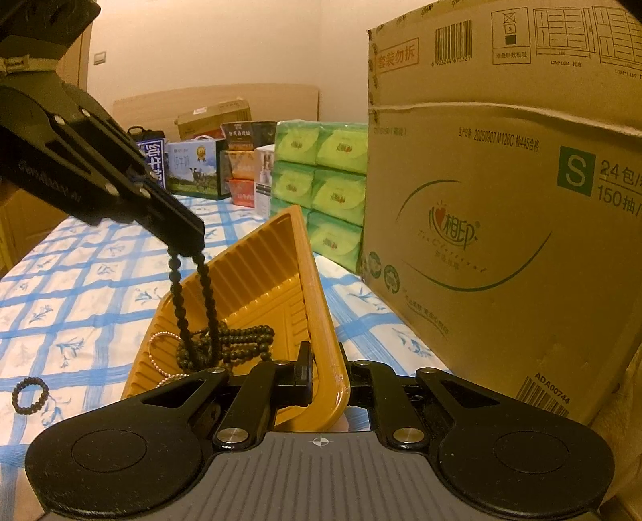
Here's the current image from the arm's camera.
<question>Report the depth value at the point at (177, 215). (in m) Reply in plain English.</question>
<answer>The depth of the point at (177, 215) is 0.146 meters.</answer>
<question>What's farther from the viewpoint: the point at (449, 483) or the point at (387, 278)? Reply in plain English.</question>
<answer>Ranking the point at (449, 483) and the point at (387, 278) by depth, the farther comes out as the point at (387, 278).</answer>
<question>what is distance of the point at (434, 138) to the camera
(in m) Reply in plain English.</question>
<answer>In this image, the depth of the point at (434, 138) is roughly 0.266 meters.</answer>
